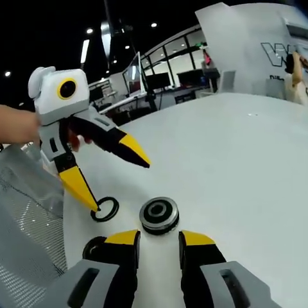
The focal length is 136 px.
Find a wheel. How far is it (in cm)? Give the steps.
Position in the image: (158, 215)
Edge pixels: (141, 223), (177, 208)
Size in pixels = √((177 − 141)² + (223 − 208)²) = 39 px
Physical size ≈ 3.9 cm
Distance from the camera = focal length × physical size ÷ size in pixels = 136 × 3.9 ÷ 39 = 13.6 cm
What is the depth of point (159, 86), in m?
2.28
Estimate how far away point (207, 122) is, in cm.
38.2
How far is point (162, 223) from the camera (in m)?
0.12
